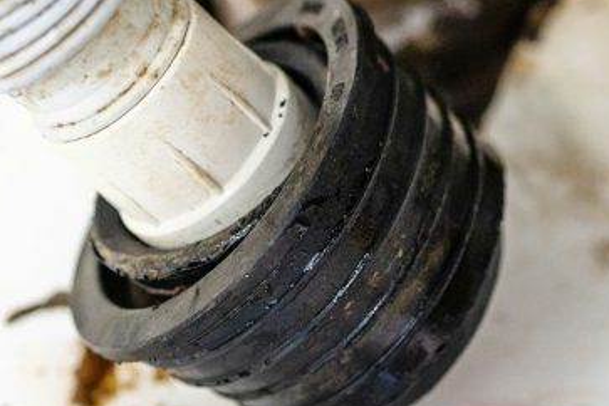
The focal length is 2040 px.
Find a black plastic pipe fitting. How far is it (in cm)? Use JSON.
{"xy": [319, 249], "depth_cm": 33.5}
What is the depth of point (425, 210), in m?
0.35
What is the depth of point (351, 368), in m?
0.35
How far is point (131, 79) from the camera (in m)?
0.32
